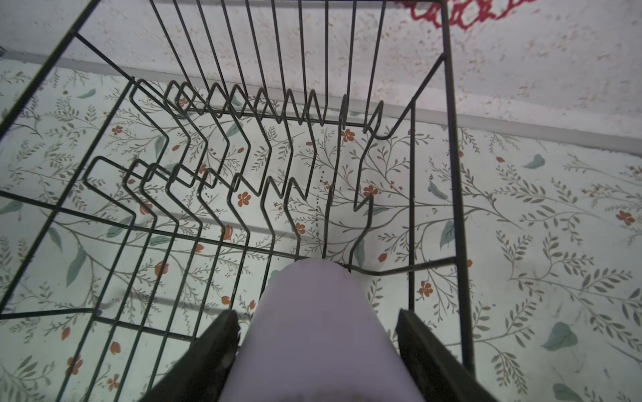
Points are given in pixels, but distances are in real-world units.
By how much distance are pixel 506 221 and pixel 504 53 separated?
6.64 inches

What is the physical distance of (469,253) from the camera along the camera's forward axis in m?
0.228

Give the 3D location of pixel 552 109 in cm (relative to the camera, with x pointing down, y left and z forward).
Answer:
(-10.2, -29.7, 28.4)

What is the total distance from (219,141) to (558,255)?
39.4cm

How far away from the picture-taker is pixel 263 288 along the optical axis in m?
0.225

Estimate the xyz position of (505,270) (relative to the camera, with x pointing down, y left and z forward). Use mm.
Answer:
(69, -184, 221)

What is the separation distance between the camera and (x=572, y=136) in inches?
11.03

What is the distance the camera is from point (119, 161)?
0.290 m

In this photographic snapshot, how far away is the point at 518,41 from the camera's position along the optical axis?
229mm

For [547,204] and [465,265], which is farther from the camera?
[547,204]

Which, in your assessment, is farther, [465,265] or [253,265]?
[253,265]

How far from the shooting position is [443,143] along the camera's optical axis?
0.273m

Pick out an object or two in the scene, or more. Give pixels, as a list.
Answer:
- tumbler [323,331]

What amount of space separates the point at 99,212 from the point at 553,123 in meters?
0.574

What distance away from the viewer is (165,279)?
236mm

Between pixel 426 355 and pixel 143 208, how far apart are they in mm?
313

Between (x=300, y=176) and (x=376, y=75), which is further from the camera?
(x=376, y=75)

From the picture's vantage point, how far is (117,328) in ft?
0.728
